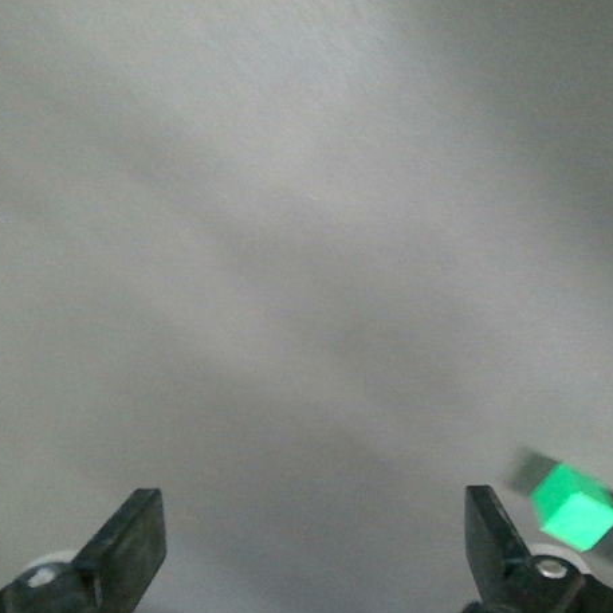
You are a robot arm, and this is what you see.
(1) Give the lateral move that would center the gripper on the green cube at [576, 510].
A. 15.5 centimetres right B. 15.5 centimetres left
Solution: A
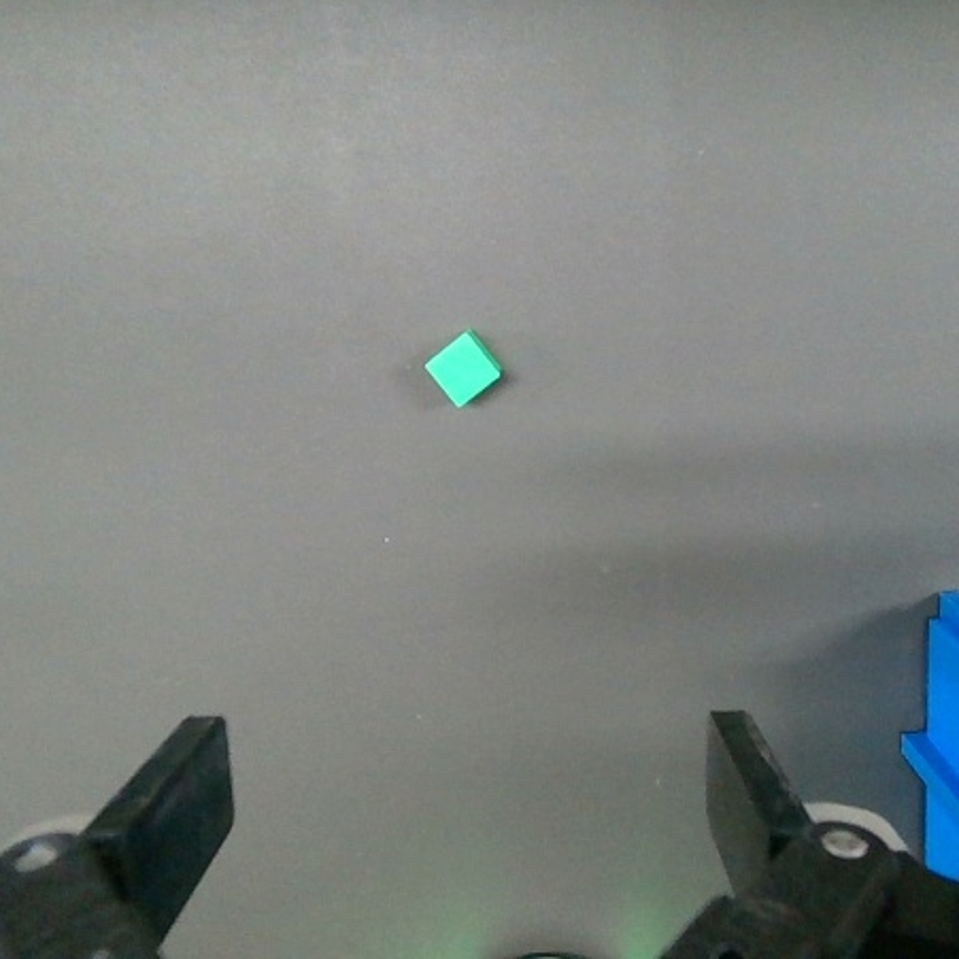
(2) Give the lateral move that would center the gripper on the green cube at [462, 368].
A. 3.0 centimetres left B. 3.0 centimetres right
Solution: A
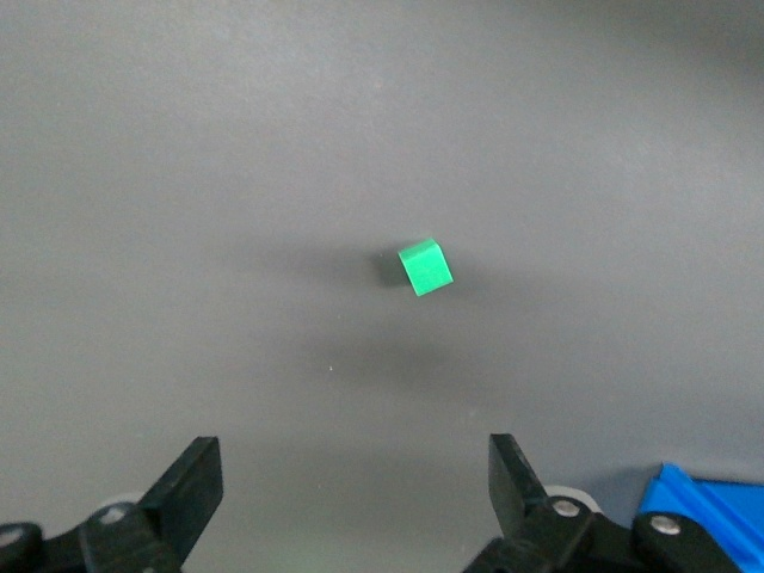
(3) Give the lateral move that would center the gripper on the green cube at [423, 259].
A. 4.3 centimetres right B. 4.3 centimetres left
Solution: A
